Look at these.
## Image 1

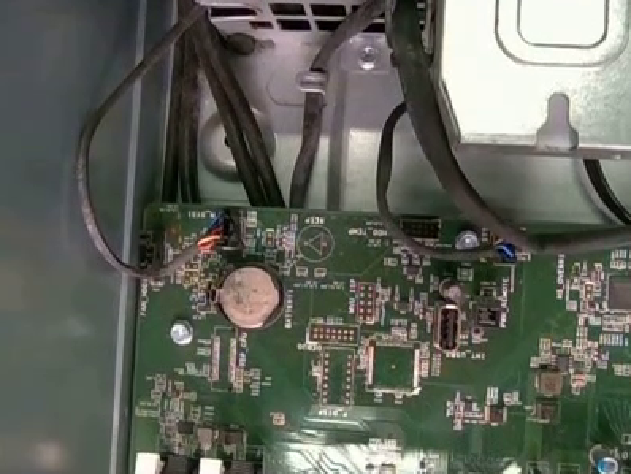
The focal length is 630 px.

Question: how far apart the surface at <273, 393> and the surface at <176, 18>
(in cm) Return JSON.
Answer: {"result_cm": 13.6}

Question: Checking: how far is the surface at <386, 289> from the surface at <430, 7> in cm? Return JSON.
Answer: {"result_cm": 9.5}

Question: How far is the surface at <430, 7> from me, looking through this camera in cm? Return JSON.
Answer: {"result_cm": 14.4}

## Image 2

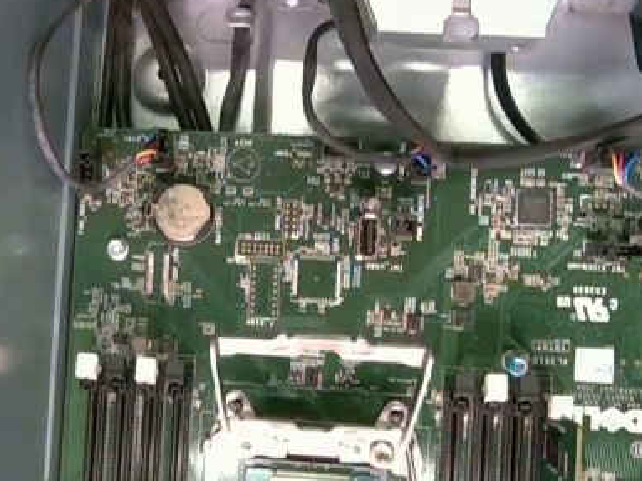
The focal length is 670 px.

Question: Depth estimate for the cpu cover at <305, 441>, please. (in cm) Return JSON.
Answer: {"result_cm": 22.5}

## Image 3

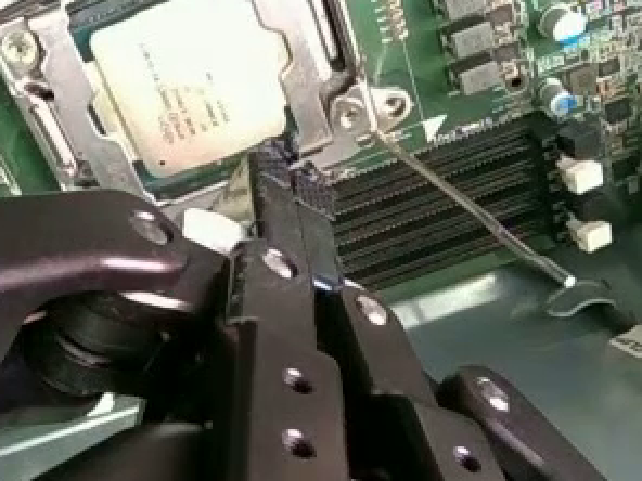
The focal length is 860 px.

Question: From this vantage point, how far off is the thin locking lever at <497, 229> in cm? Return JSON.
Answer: {"result_cm": 25.0}

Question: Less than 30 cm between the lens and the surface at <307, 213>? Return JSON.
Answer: {"result": true}

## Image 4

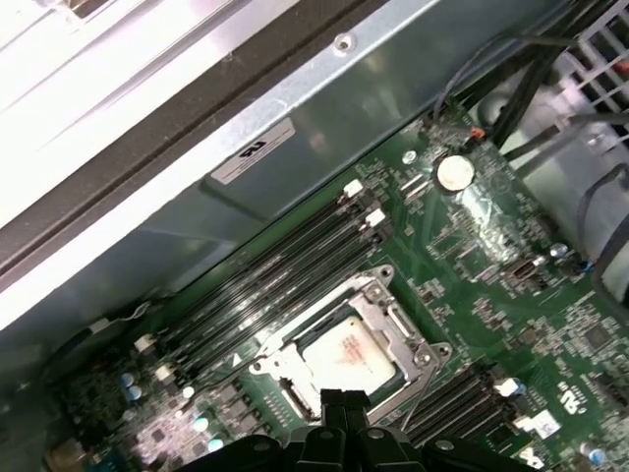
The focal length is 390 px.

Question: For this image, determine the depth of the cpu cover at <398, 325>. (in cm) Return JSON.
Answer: {"result_cm": 22.0}

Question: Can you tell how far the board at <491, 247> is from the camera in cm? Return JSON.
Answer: {"result_cm": 22.5}

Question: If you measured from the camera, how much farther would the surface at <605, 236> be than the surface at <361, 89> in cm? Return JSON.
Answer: {"result_cm": 9.6}

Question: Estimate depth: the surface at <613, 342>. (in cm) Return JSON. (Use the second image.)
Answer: {"result_cm": 23.5}

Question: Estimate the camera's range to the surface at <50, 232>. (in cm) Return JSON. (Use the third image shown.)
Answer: {"result_cm": 9.8}

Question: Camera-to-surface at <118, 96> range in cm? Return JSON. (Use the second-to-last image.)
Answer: {"result_cm": 20.6}

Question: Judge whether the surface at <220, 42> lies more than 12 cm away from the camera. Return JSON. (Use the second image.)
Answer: {"result": true}

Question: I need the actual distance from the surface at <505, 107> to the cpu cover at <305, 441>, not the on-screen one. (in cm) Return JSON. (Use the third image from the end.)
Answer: {"result_cm": 13.6}

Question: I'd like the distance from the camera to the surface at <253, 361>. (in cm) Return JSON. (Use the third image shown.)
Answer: {"result_cm": 9.3}

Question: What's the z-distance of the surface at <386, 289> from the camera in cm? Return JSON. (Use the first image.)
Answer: {"result_cm": 20.8}

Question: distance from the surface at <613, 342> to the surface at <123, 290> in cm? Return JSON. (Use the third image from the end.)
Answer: {"result_cm": 17.2}

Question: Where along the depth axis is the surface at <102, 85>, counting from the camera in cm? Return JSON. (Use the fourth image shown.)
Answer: {"result_cm": 26.6}

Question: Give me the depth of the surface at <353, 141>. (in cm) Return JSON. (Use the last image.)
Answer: {"result_cm": 19.6}

